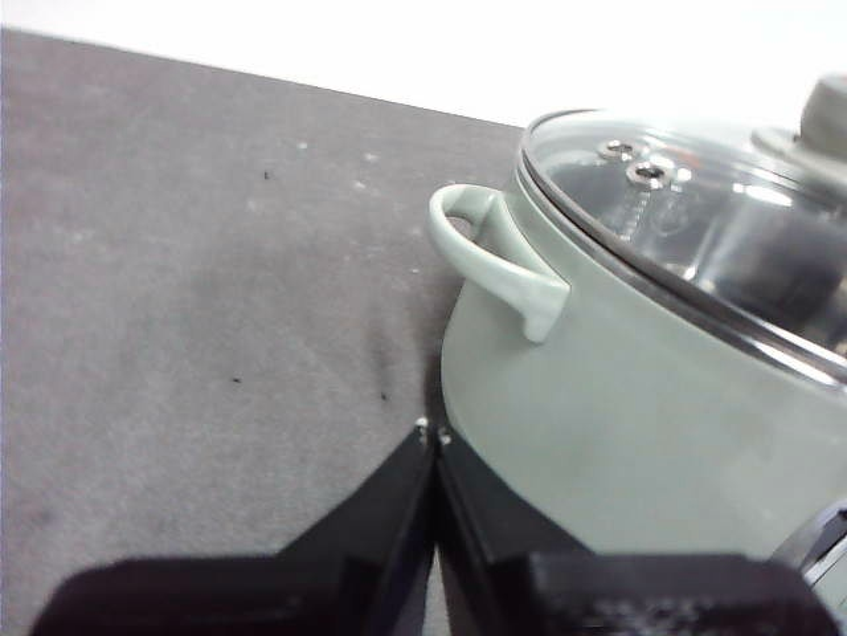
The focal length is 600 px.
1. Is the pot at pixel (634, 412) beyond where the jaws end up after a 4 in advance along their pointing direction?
No
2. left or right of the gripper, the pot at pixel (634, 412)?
right
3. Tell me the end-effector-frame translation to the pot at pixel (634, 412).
Right 2.5 in / down 0.9 in / forward 2.1 in
